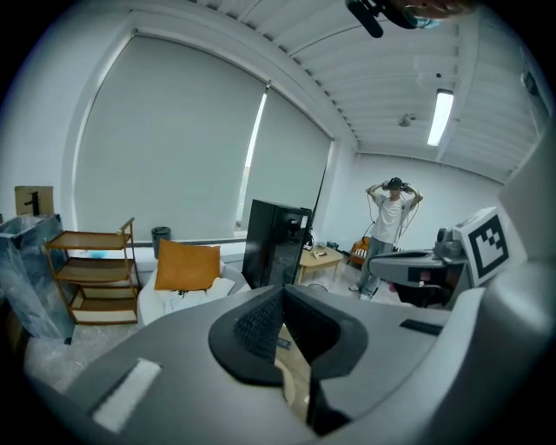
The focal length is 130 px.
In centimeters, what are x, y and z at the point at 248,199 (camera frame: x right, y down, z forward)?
(-38.2, -26.8, 155.5)

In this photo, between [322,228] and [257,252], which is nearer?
[257,252]

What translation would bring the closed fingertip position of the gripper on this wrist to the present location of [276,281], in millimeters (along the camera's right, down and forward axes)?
(-32, 465, 968)

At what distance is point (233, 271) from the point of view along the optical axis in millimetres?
1151

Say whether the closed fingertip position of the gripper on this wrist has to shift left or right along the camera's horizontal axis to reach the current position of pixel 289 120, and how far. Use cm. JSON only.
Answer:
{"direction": "right", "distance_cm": 13.7}

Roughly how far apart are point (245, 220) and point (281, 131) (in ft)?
4.221

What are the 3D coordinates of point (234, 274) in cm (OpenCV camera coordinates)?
(-42.0, 49.0, 113.2)

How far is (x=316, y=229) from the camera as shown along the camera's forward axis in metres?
2.629

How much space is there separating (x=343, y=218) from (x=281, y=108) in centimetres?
278.3

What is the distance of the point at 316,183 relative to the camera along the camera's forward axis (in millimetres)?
2420

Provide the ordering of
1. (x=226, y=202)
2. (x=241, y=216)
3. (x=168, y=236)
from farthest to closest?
(x=241, y=216) → (x=226, y=202) → (x=168, y=236)

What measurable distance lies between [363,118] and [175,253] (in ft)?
10.822

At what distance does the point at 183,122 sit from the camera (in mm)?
857

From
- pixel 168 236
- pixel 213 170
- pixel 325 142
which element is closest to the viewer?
pixel 168 236

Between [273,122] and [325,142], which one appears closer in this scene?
[273,122]

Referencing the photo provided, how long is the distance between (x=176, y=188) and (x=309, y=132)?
207.5cm

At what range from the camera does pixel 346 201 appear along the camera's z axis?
3111 millimetres

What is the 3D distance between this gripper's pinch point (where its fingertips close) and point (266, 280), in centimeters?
98.8

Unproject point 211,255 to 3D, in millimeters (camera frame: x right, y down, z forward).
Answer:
(-607, 301, 1078)

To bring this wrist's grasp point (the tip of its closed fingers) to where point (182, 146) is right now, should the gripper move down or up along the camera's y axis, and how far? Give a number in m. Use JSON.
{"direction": "up", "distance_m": 0.731}

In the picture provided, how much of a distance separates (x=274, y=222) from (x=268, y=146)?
1.131 meters

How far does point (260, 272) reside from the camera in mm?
1031

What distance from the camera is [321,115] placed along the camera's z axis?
1785 millimetres

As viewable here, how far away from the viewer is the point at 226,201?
1385 millimetres

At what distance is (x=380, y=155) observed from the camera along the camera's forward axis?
8.389 ft

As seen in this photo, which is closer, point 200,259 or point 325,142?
point 200,259

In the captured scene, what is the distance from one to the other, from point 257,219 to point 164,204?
88.7 cm
